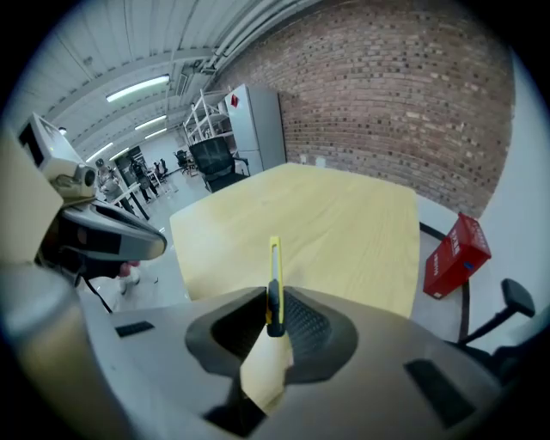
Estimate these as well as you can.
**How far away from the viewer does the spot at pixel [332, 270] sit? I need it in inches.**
6.7in.

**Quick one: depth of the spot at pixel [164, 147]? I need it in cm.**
380.4cm.

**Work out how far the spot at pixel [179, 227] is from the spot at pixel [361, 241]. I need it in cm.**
43.2cm.

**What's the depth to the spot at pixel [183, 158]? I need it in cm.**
418.4cm.

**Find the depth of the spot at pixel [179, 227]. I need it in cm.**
31.2cm.

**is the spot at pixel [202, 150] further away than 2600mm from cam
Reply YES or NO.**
NO.

